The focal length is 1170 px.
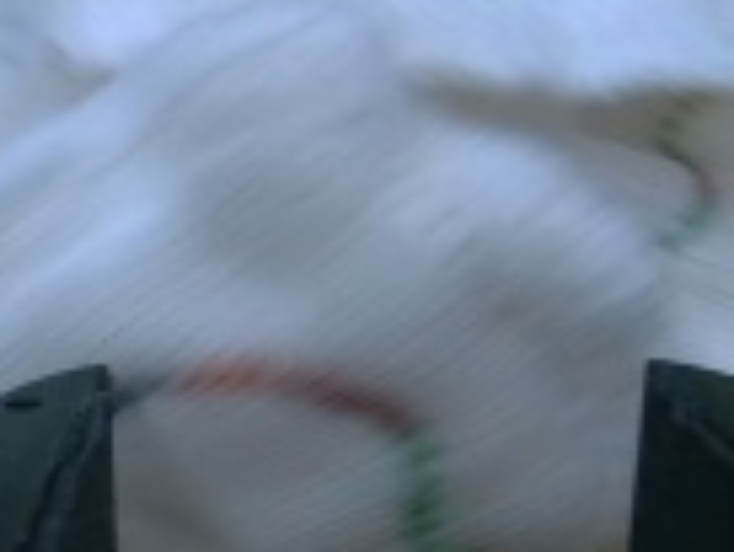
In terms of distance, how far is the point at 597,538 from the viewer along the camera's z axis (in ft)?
0.41

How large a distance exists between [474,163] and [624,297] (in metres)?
0.02

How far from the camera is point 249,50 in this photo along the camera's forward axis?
0.10m

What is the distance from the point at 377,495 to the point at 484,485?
0.02 meters

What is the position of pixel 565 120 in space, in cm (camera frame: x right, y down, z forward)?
(1.9, -1.5, 11.8)

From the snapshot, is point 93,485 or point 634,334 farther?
point 634,334

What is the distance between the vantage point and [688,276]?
0.469 ft

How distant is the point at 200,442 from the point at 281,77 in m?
0.03

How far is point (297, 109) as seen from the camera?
3.92 inches

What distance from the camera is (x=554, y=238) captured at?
0.10m

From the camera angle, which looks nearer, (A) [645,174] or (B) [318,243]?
(B) [318,243]

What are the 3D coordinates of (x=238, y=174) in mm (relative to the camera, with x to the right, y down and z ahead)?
(-11, -9, 100)

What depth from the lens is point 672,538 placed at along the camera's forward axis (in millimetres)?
92

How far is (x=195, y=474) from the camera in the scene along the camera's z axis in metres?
0.11

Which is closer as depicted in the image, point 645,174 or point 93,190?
point 93,190

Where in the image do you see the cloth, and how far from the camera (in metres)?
(222, 77), 0.102 metres

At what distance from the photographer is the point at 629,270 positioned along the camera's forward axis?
10.9cm
